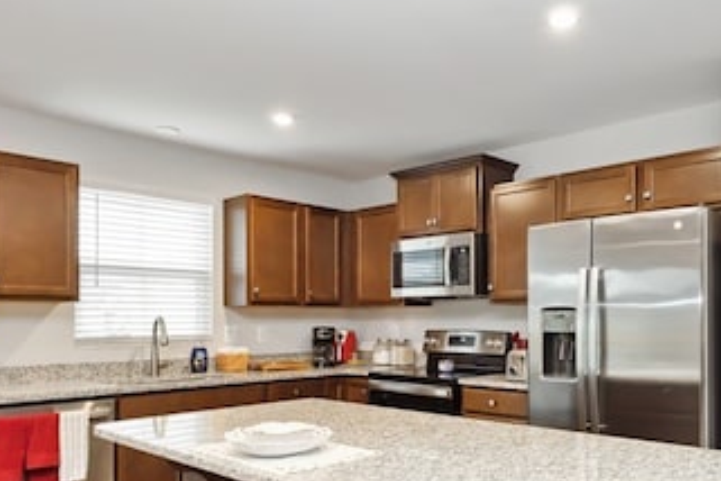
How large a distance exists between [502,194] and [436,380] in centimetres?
129

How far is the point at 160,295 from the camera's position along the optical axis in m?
4.71

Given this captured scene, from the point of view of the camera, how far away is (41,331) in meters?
4.10

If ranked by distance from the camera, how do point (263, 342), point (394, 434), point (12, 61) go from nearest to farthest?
point (394, 434), point (12, 61), point (263, 342)

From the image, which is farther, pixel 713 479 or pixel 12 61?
pixel 12 61

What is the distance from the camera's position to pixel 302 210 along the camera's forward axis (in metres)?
5.16

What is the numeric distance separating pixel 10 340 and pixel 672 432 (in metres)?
3.60

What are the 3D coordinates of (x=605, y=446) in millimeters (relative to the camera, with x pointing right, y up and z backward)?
(722, -604, -1822)

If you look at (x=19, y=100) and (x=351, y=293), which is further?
(x=351, y=293)

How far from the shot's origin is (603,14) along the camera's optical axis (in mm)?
2656

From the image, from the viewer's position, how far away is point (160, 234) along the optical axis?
4764 millimetres

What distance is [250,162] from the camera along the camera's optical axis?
207 inches

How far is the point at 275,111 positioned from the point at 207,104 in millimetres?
365

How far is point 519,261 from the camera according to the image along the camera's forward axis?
4163 mm

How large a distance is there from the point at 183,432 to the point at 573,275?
6.92ft

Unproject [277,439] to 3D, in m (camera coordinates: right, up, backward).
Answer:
(-0.22, -0.55, -1.79)

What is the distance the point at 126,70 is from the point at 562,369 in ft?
8.66

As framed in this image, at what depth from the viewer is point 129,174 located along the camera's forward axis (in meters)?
4.61

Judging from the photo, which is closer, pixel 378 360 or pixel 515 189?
pixel 515 189

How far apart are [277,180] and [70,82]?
6.59 ft

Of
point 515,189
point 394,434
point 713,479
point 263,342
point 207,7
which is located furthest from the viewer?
point 263,342

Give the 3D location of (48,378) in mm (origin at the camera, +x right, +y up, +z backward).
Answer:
(-1806, -833, -4070)

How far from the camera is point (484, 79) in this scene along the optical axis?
341 cm
